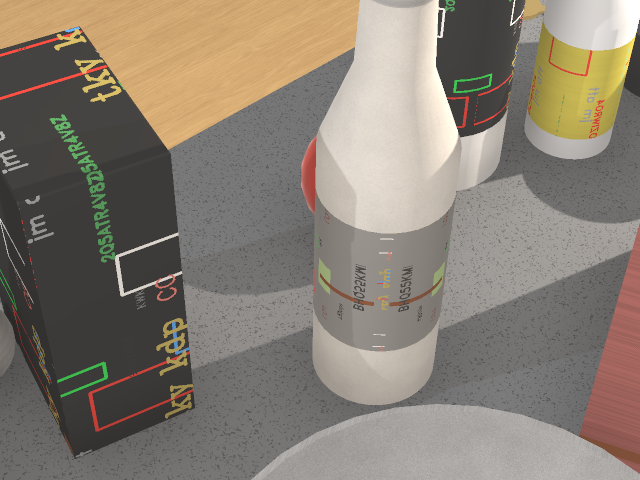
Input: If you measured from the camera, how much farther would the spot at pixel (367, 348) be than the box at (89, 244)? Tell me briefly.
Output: Looks like 7.8 centimetres.
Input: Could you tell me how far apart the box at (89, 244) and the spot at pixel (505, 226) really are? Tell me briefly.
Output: The distance is about 27.3 centimetres.
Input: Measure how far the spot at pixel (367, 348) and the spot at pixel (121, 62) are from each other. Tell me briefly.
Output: The distance is about 158.2 centimetres.
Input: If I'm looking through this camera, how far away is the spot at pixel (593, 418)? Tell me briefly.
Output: 50.1 centimetres, roughly.
